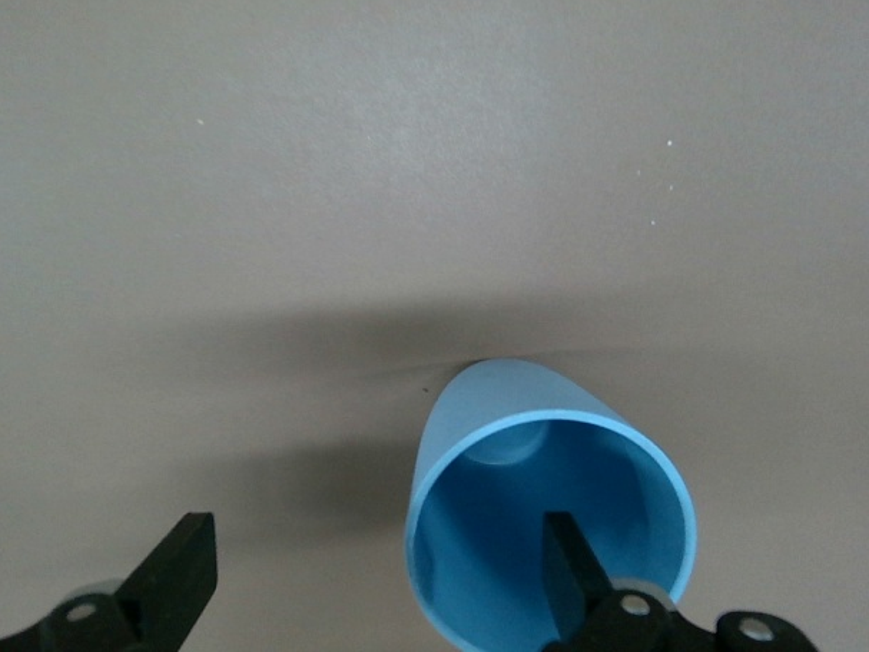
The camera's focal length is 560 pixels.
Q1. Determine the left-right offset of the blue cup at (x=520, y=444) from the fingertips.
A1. Right by 2.2 in.

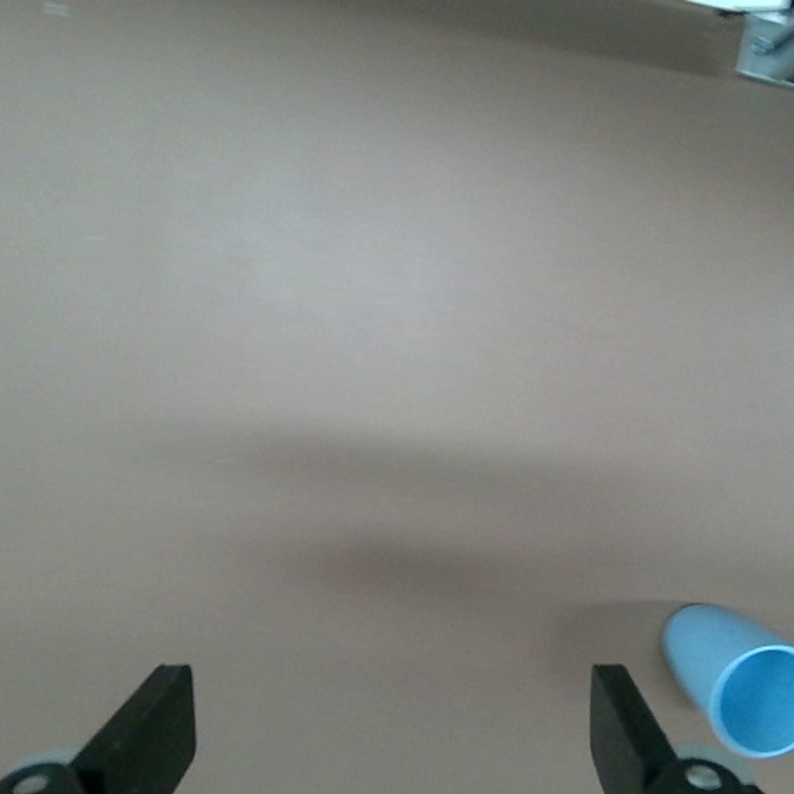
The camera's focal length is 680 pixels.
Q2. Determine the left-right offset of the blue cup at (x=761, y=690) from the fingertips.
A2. Right by 9.8 in.

